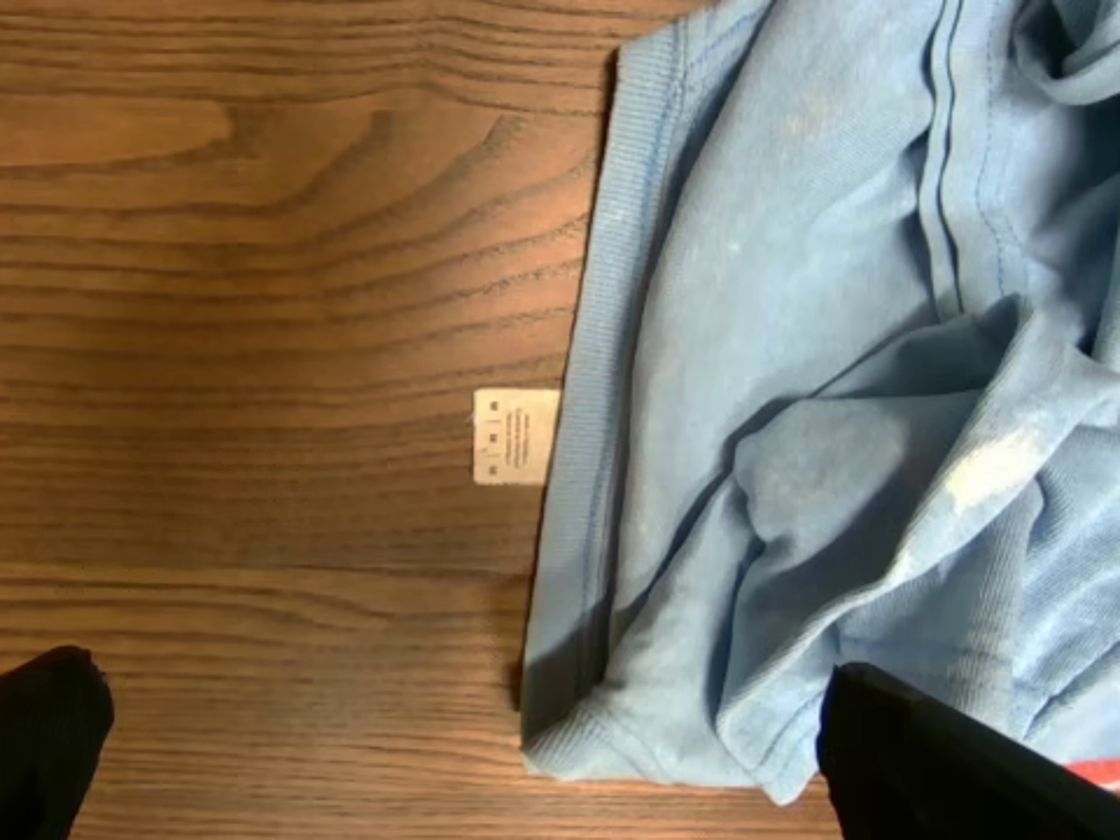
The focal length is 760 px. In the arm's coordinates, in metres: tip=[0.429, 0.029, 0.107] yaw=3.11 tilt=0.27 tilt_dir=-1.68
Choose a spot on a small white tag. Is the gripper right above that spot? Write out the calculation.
Small white tag: at (512, 411)
Where the gripper would land: (450, 469)
Offset right in the image ~ 0.016 m
Offset up in the image ~ 0.015 m
Image right, in the arm's axes = (cos(yaw), sin(yaw)) = (cos(3.11), sin(3.11)) = (-1.000, 0.032)
Image up, in the arm's axes = (-sin(yaw), cos(yaw)) = (-0.032, -1.000)
Move = offset right * image right + offset up * image up = 0.016 * (-1.000, 0.032) + 0.015 * (-0.032, -1.000) = (-0.016, -0.014) m
Target = tip + move = (0.429, 0.029) + (-0.016, -0.014) = (0.413, 0.015) m
Distance to move = sqrt((-0.016)**2 + (-0.014)**2) = 0.021 m
Lined up (within 0.02 m)? 0.021 >= 0.02, so no
